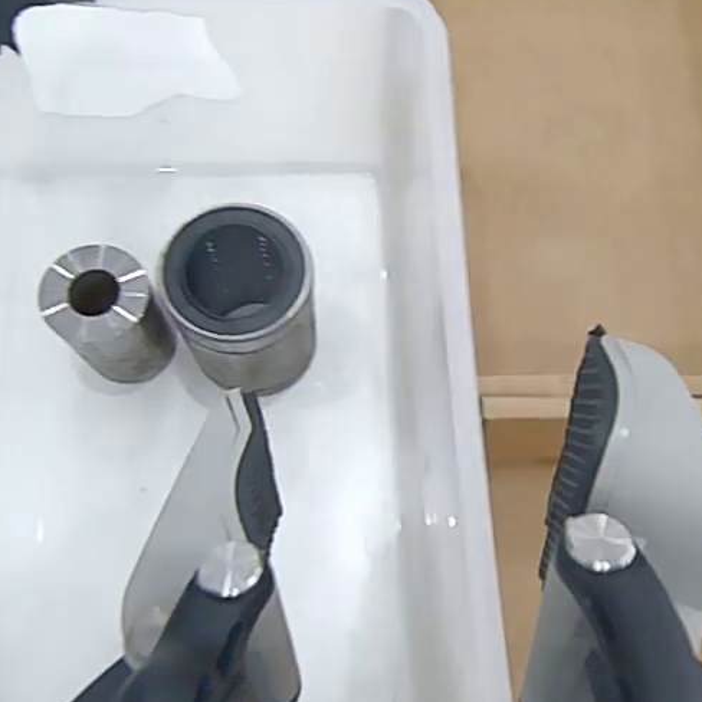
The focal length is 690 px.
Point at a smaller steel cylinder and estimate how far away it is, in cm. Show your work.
Pixel: (101, 318)
Edge pixels: (57, 257), (166, 366)
Size in the image = sqrt((166 - 57)**2 + (366 - 257)**2) = 154 px
True size ~ 5.7 cm
Distance from the camera = focal length * true size / size in the image = 690 * 5.7 / 154 = 25.5 cm
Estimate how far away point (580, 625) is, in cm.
8.4
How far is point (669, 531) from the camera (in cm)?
9.7
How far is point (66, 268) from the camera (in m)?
0.244
